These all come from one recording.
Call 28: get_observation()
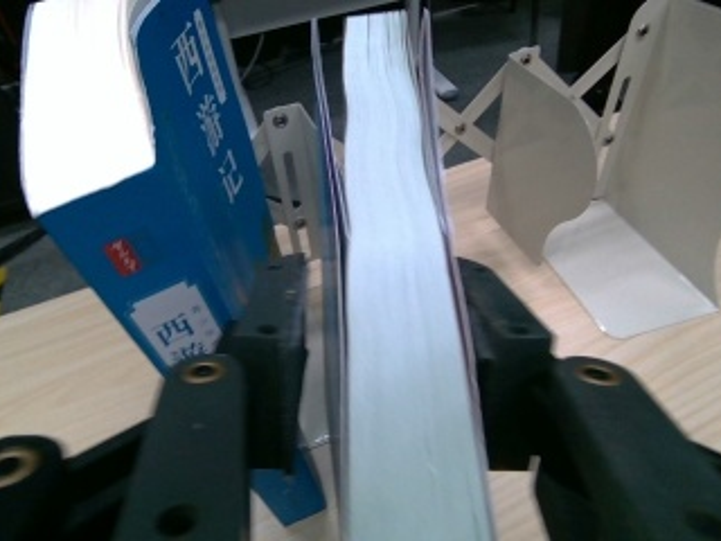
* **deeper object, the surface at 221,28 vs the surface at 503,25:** surface at 503,25
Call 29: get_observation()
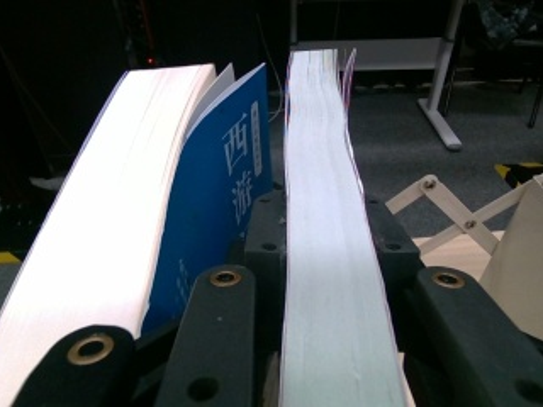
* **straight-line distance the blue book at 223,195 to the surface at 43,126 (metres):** 1.6
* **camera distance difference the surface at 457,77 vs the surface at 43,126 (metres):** 0.7
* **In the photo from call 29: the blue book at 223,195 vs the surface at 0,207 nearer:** blue book at 223,195
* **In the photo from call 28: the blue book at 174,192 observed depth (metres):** 0.1
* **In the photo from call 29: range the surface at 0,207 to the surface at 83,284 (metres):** 1.7
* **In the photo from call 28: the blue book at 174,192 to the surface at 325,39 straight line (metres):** 2.3
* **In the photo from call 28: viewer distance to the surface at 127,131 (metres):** 0.1
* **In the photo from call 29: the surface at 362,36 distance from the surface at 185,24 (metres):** 0.8
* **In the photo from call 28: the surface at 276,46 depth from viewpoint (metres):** 2.1
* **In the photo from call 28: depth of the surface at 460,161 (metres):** 1.5
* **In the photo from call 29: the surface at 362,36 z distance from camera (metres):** 1.8
